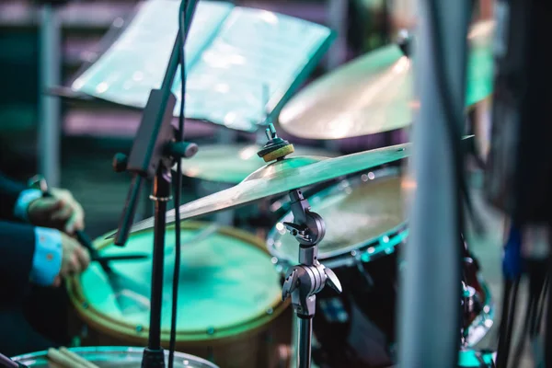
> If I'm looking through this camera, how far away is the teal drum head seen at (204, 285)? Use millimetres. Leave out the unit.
1635
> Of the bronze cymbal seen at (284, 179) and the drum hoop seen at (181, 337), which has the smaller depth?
bronze cymbal
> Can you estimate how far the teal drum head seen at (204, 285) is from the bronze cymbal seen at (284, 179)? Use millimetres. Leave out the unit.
495
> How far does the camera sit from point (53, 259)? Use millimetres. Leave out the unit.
1479
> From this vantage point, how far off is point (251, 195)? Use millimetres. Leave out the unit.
1181
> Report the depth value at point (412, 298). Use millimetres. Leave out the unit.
971
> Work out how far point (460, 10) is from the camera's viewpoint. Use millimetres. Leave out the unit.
954
